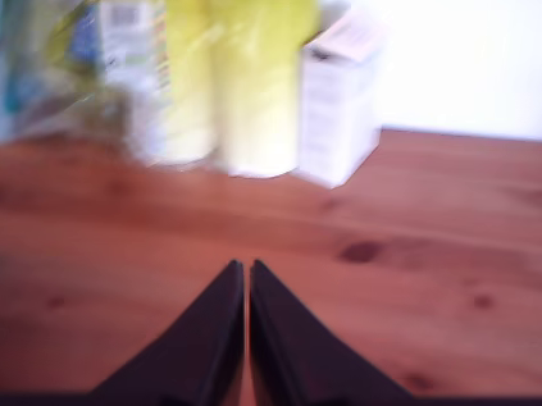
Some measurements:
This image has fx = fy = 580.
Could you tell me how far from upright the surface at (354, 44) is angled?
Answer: about 75 deg
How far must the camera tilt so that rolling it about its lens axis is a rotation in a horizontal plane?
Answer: about 51 deg
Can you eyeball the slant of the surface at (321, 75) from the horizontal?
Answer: about 85 deg
